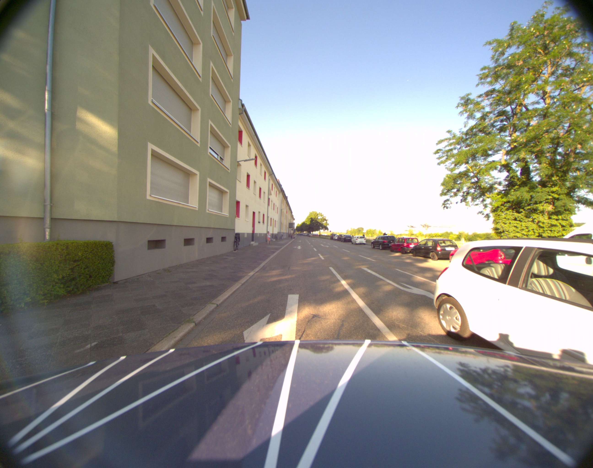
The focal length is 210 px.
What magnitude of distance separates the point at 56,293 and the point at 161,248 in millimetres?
3344

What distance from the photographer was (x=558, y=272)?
199 cm

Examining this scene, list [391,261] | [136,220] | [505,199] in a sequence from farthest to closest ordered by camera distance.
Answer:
[505,199] → [391,261] → [136,220]

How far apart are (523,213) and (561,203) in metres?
1.76

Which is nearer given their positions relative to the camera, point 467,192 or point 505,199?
point 505,199

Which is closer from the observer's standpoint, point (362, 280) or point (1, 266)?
point (1, 266)

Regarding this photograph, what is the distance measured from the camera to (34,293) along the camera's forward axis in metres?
3.61

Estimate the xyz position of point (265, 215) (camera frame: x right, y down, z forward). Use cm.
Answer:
(-446, -295, 2916)

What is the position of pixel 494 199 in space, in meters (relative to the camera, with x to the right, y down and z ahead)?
(14.45, -2.68, 15.29)

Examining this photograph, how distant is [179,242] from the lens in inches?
323

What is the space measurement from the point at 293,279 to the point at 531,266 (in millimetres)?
5951

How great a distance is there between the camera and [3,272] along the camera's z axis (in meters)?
3.20

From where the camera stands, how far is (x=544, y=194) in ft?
44.3

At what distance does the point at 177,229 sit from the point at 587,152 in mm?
19655

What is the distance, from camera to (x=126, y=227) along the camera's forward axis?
18.8ft

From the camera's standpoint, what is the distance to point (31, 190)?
4479 millimetres

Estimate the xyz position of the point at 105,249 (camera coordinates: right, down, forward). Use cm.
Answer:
(-453, 32, 490)

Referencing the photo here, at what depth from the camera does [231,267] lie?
9.53 meters

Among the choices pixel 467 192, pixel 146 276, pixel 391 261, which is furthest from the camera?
pixel 467 192

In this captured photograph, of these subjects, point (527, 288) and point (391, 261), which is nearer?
point (527, 288)

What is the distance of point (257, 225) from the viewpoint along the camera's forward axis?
2366 cm

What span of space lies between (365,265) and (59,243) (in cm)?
1080

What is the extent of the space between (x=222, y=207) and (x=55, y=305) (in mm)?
9680
